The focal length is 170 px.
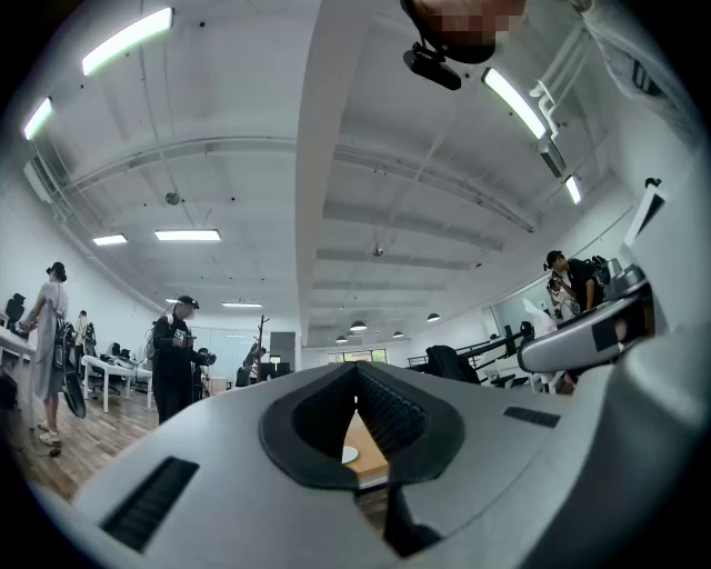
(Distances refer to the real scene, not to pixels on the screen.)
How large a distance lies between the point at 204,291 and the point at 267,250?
146.07 inches

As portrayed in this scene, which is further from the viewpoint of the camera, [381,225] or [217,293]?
[217,293]

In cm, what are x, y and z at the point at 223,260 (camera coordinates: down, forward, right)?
(-57.9, 381.1, -351.5)

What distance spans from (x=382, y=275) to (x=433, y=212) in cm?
264.0

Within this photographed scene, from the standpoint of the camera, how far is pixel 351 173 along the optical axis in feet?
7.849

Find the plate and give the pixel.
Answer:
(350, 455)

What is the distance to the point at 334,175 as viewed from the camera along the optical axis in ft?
7.820

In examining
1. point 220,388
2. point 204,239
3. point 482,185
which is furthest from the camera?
point 220,388

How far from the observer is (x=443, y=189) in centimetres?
243.2

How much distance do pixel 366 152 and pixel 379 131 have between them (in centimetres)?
32.6

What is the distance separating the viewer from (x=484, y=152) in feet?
5.991

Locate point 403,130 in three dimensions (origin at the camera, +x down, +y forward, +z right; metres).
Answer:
(-1.938, 1.664, 0.620)

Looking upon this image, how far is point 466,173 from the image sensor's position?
2.189m

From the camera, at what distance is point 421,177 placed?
2.284 metres

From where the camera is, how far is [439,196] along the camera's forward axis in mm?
2857

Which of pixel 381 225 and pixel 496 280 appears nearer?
pixel 381 225

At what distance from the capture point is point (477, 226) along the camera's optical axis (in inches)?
143.61

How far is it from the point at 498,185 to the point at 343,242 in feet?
11.492
